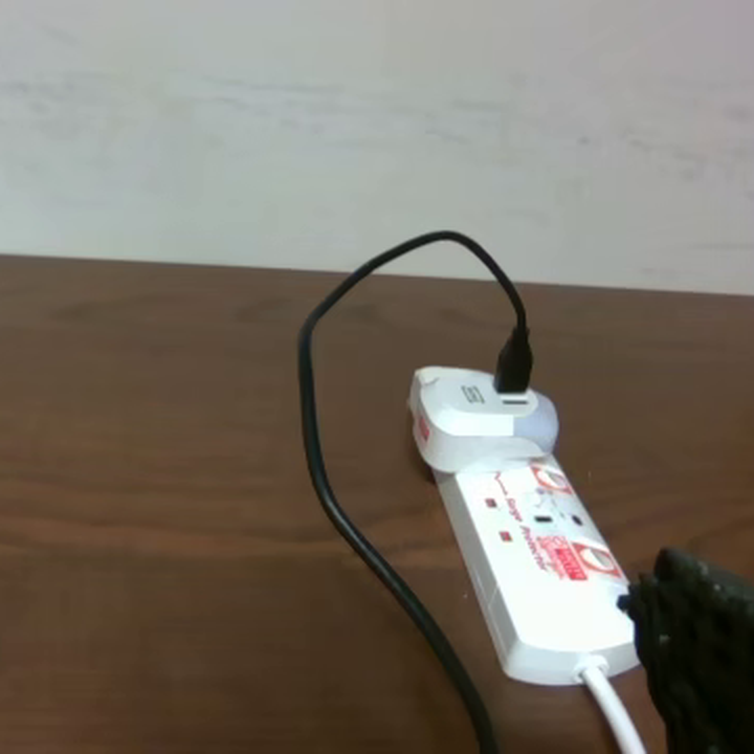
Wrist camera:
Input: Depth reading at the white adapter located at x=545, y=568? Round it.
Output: 30 centimetres
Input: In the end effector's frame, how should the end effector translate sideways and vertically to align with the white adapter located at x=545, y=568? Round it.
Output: 11 centimetres to the right and 13 centimetres down
